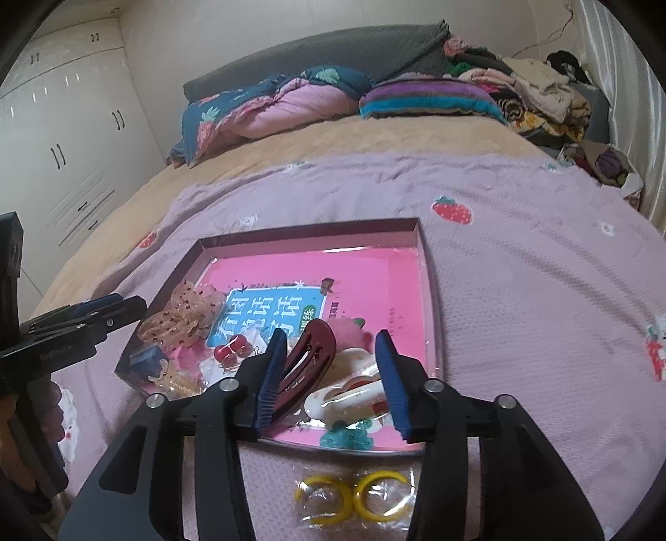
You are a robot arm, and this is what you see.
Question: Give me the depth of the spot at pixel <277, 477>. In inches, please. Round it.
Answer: ~5 in.

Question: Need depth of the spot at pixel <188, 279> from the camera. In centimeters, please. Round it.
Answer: ~31 cm.

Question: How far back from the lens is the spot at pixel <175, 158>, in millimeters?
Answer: ~1214 mm.

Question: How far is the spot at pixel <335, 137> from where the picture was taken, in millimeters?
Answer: ~737 mm.

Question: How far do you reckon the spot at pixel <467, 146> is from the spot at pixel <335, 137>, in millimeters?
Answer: ~413 mm.

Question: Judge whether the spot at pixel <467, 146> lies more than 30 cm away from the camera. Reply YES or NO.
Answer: YES.

